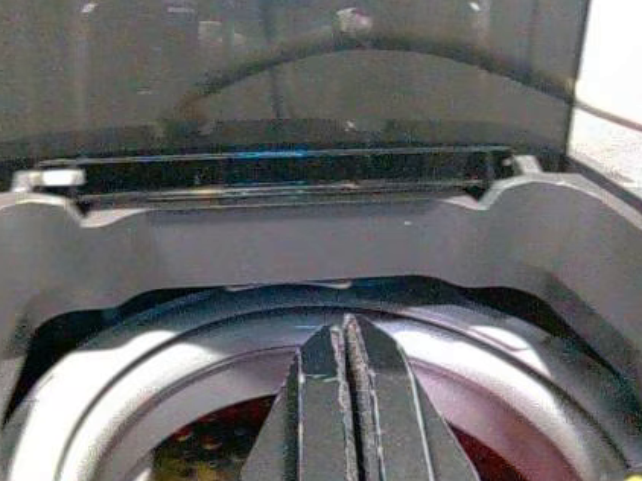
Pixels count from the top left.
Determine whether point (181, 78) or point (163, 387) is closer to the camera. Reply in plain English.

For point (181, 78) versus point (163, 387), closer to the camera is point (181, 78).

the depth at point (245, 63) (m)? Reply in plain English.

The distance between the lens and point (245, 63) is 0.43 m.

What is the depth value of point (253, 3) (m)? Reply in plain English.

The z-distance from the camera to point (253, 3) is 0.41 m.

In this image, is point (303, 183) over 0.2 m away from the camera? Write 1 for yes and 0 for no.

1

How far back from the lens is point (338, 213) (m)? Reply in plain English.

Measured from the camera, point (338, 213) is 0.46 m away.

Distance between point (163, 387) and point (303, 183) please
[m] Reply in plain English.

Point (163, 387) and point (303, 183) sit about 0.20 m from each other.

